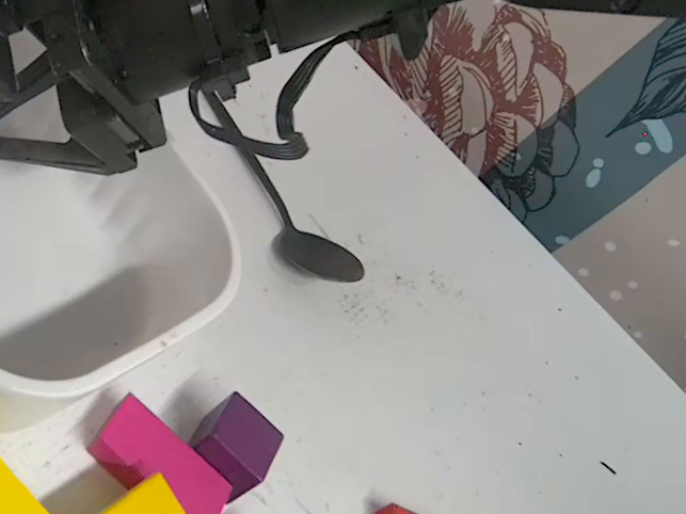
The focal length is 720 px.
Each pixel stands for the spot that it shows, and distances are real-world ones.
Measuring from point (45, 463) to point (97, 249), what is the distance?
117mm

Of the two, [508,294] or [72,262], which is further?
[508,294]

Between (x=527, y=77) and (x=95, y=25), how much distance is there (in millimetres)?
530

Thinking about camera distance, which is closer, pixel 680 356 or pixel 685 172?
pixel 685 172

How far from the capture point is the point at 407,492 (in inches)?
16.59

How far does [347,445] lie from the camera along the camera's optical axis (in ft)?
1.349

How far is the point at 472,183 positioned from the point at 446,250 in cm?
10.6

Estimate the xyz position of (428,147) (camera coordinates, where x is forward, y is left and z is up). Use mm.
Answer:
(664, -62, 87)

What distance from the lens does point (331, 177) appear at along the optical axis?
0.549 meters

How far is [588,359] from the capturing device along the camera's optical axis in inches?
24.39

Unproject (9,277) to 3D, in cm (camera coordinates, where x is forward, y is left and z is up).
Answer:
(31.8, 15.6, -1.0)

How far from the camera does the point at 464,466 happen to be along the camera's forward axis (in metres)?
0.464

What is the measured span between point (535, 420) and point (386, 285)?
0.119 m

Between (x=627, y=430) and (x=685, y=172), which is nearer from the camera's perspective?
(x=627, y=430)

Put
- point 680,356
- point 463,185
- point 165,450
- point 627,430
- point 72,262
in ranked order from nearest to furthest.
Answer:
point 165,450 < point 72,262 < point 627,430 < point 463,185 < point 680,356

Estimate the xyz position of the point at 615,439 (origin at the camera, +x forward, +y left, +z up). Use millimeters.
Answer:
(580, -164, -112)

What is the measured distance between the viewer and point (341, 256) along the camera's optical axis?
0.473m

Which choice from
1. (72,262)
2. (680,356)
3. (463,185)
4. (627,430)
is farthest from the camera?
(680,356)

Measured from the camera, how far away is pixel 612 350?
65.0 centimetres

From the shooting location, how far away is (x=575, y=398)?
0.581 metres

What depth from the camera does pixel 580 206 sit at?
2.418 feet

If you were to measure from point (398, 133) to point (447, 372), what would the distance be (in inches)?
8.66

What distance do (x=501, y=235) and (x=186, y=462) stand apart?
396mm
